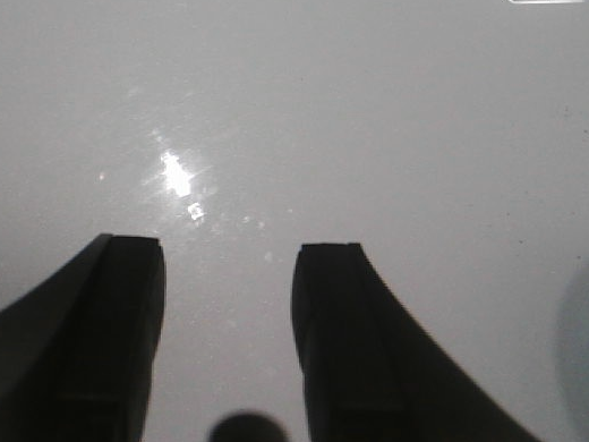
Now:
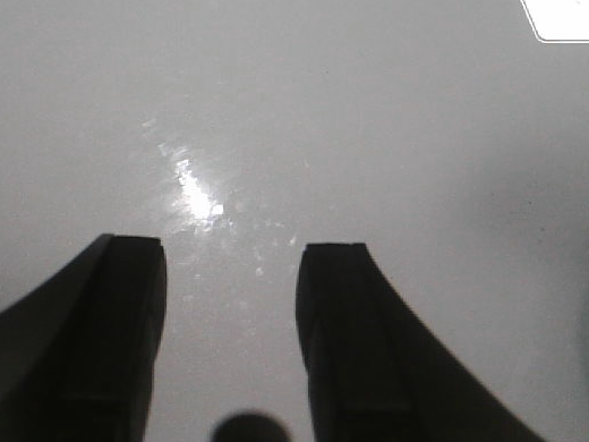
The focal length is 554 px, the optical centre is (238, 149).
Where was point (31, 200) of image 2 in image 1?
out of view
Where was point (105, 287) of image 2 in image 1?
on the gripper
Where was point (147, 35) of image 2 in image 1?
[112, 42]
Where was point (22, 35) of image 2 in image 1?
out of view
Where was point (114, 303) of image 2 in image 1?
on the gripper
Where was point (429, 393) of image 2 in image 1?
on the gripper
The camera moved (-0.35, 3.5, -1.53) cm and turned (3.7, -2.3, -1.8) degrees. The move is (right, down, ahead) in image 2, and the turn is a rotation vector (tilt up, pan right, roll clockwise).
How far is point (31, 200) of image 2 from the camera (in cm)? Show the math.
Same point in image 1: out of view, so can't triangulate
Depth by eye ≈ 36.1 cm
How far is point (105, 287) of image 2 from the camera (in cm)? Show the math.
Same point in image 1: it moves with the camera, so can't triangulate
Depth by eye ≈ 9.8 cm
